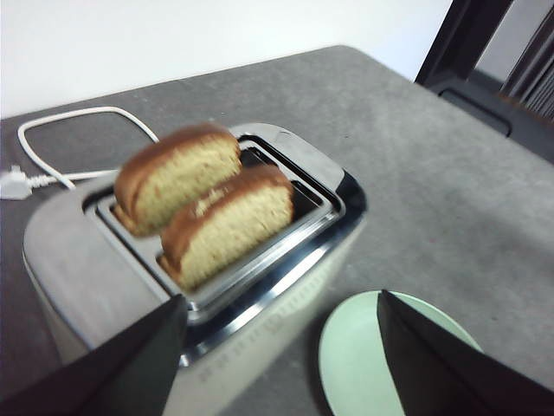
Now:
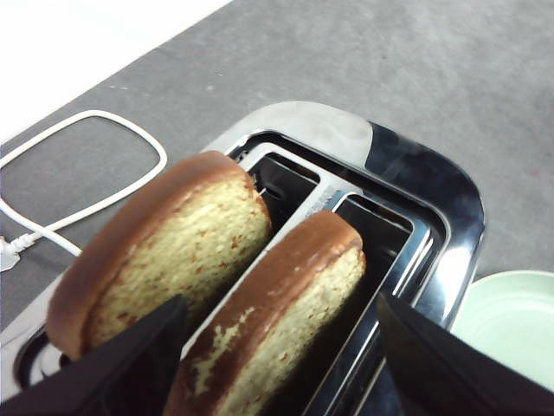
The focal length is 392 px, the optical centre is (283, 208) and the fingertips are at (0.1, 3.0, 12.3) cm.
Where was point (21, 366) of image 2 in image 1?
[85, 204]
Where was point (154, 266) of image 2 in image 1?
[179, 169]
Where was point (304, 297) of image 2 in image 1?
[256, 196]
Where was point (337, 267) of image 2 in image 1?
[276, 193]
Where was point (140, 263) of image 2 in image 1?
[175, 161]
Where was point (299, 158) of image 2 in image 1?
[269, 153]
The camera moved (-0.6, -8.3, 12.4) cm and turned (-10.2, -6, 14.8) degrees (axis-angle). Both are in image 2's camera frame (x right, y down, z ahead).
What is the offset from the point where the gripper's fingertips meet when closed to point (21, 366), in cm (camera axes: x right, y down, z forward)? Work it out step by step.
Match in image 1: (85, 204)
Lens distortion: small
Corrected for the turn = (85, 204) rotated by (10.2, 6, -14.8) degrees = (129, 180)
Disparity in y = 180 - 366 = -186 px
Pixels from centre = 180 - 208 = -28 px
Depth = (focal length * move down - pixels from centre * move ahead) / disparity = (392 * (-8.3) - (-28) * 12.4) / (-186) = (-3253.6 - (-347.2)) / (-186) = -2906.4 / (-186) = 15.6 cm
Right of the camera = (x - centre x) * depth / focal length = (21 - 283) * 15.6 / 392 = -10.4 cm
Down from the camera = (y - centre y) * depth / focal length = (366 - 208) * 15.6 / 392 = 6.3 cm
Offset = (right, down, depth) - fingertips = (-10.4, 6.3, 15.6) - (0.1, 3.0, 12.3) = (-10.5, 3.3, 3.3) cm
Between the fingers? no
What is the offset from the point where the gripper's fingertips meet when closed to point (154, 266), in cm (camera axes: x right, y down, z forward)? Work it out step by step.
Match in image 1: (179, 169)
Lens distortion: small
Corrected for the turn = (179, 169) rotated by (10.2, 6, -14.8) degrees = (204, 122)
Disparity in y = 122 - 266 = -144 px
Pixels from centre = 122 - 208 = -86 px
Depth = (focal length * move down - pixels from centre * move ahead) / disparity = (392 * (-8.3) - (-86) * 12.4) / (-144) = (-3253.6 - (-1066.4)) / (-144) = -2187.2 / (-144) = 15.2 cm
Right of the camera = (x - centre x) * depth / focal length = (154 - 283) * 15.2 / 392 = -5.0 cm
Down from the camera = (y - centre y) * depth / focal length = (266 - 208) * 15.2 / 392 = 2.2 cm
Offset = (right, down, depth) - fingertips = (-5.0, 2.2, 15.2) - (0.1, 3.0, 12.3) = (-5.1, -0.8, 2.9) cm
Between the fingers? no
